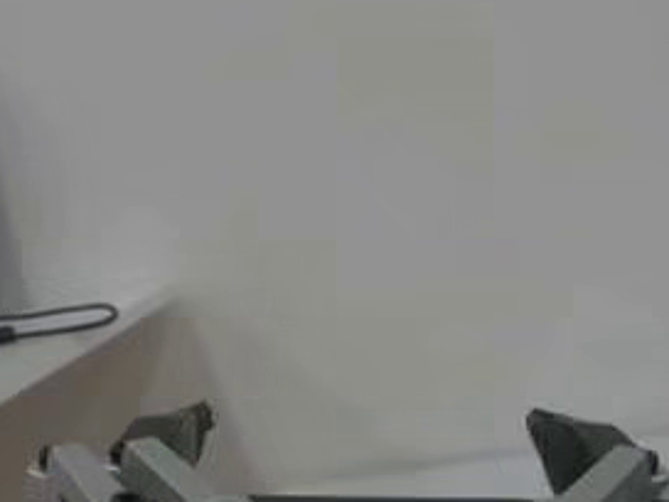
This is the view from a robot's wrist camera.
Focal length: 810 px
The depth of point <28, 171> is 31 in.
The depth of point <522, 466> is 27 in.
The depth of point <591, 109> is 26 in.
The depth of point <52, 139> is 31 in.
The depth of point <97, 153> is 30 in.
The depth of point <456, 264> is 28 in.
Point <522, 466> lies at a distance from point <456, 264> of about 7 in.
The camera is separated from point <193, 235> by 30 in.
